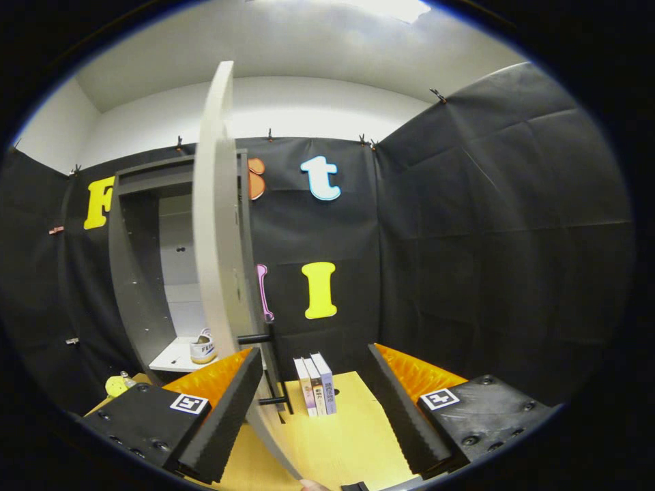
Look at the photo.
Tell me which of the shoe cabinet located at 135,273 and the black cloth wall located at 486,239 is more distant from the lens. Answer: The black cloth wall
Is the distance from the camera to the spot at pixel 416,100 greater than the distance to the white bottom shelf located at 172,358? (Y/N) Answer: Y
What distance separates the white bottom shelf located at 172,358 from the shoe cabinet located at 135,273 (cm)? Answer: 30.6 cm
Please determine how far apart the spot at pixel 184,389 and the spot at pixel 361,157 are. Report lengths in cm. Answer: 124.2 cm
